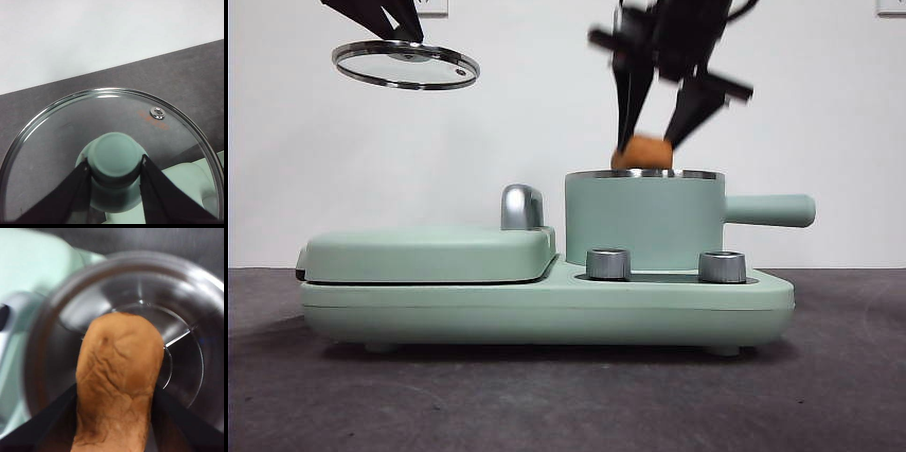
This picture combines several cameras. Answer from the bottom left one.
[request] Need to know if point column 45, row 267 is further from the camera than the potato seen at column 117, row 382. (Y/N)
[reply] Y
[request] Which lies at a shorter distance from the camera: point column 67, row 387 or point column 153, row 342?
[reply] point column 153, row 342
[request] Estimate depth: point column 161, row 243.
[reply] about 28.2 cm
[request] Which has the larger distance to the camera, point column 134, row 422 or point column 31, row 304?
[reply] point column 31, row 304
